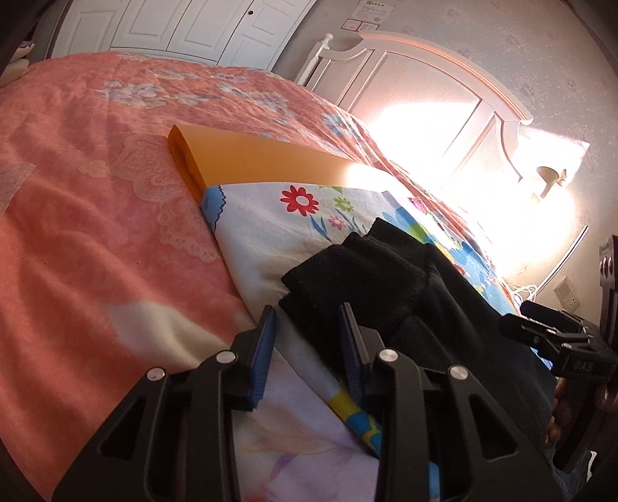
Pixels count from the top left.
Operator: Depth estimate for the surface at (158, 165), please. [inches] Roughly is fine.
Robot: 7
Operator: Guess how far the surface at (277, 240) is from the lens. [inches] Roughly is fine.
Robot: 6
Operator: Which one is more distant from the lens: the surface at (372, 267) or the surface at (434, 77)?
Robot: surface at (434, 77)
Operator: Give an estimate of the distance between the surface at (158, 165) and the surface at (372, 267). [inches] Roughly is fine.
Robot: 8
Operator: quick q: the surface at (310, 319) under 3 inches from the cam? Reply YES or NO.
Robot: NO
